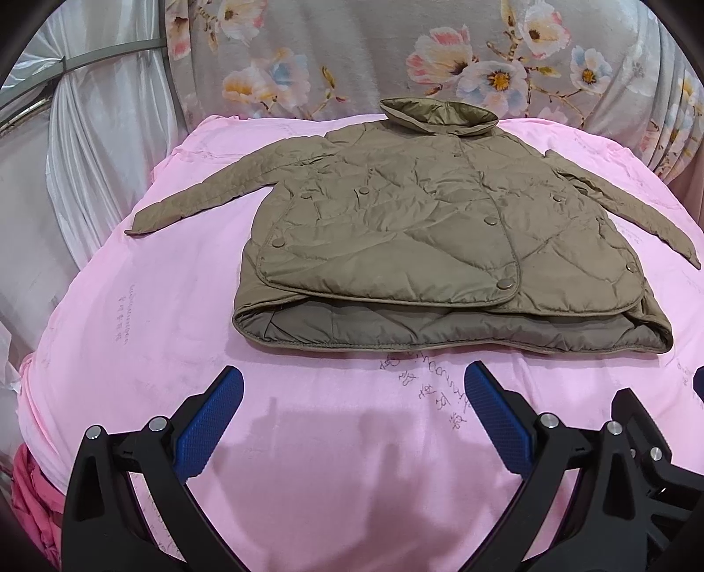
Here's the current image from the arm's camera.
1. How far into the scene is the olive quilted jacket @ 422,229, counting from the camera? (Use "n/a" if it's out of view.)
approx. 24.3 centimetres
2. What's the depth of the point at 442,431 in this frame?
approx. 14.8 centimetres
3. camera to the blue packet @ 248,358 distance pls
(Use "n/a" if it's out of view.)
n/a
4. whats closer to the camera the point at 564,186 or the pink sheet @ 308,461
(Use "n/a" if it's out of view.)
the pink sheet @ 308,461
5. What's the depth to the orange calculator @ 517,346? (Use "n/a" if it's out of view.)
n/a
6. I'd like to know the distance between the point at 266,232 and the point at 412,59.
approx. 61.2 centimetres
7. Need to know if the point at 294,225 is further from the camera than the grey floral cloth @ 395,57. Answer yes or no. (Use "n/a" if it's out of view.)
no
